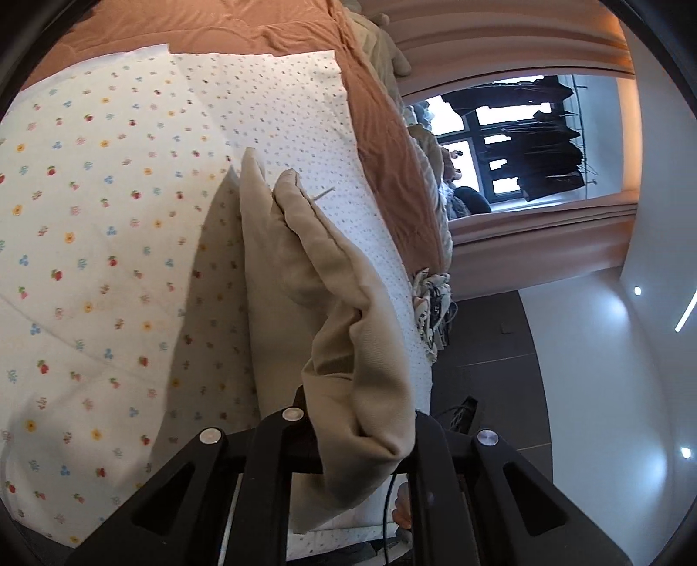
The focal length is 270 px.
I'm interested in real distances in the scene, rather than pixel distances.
distance from pixel (421, 109) to pixel (300, 421) is roughly 1.85 metres
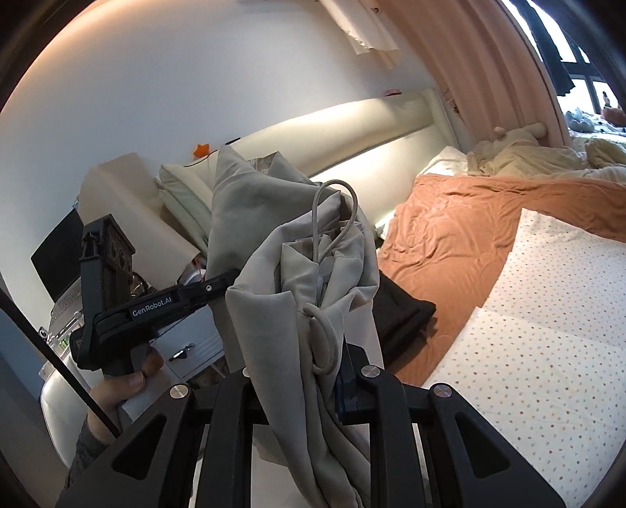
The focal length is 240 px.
distance from pixel (438, 388) to pixel (304, 154) is roughly 1.02 metres
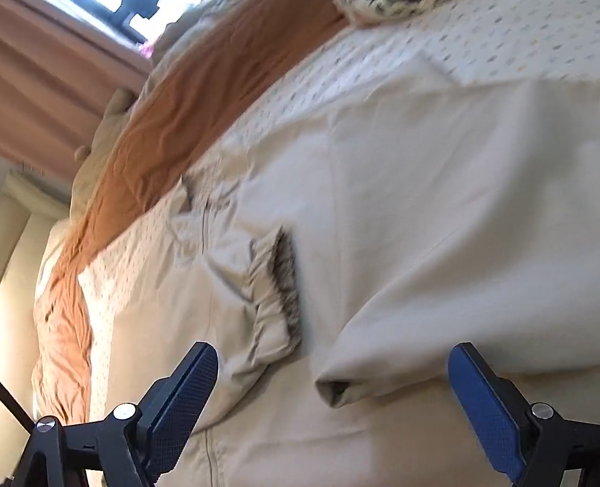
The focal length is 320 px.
distance from pixel (439, 327) to pixel (496, 329) is roughly 0.02 metres
